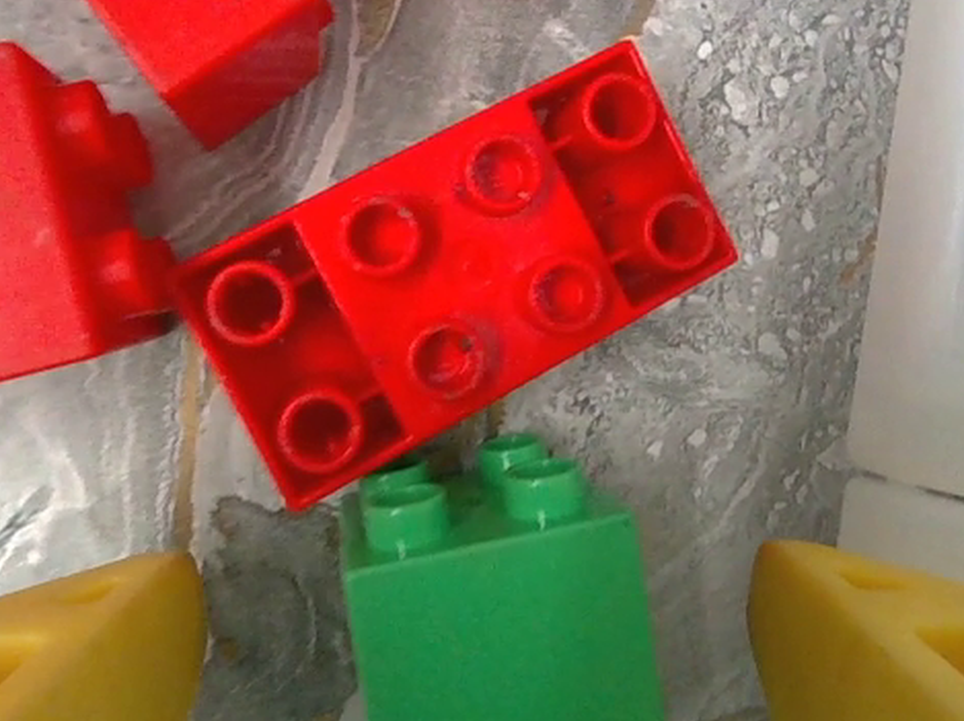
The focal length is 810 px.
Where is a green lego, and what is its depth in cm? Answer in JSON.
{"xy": [492, 580], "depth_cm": 8.4}
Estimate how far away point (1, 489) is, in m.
0.104
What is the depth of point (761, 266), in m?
0.123
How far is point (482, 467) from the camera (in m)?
0.102
